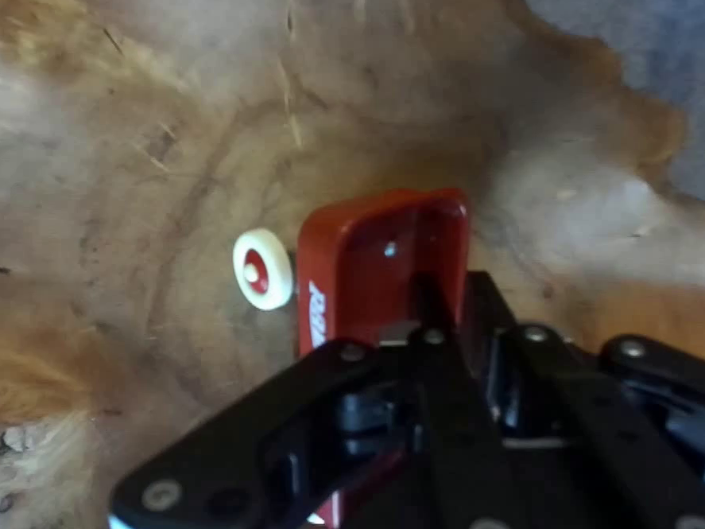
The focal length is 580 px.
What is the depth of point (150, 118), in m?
0.165
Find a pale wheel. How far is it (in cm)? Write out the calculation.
Position in the image: (262, 269)
Edge pixels: (249, 230), (276, 308)
Apparent size = √((276 − 249)² + (308 − 230)²) = 83 px
Physical size ≈ 2.5 cm
Distance = focal length × physical size ÷ apparent size = 580 × 2.5 ÷ 83 = 17.5 cm
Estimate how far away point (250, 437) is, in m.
0.096
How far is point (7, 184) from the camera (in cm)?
15.7
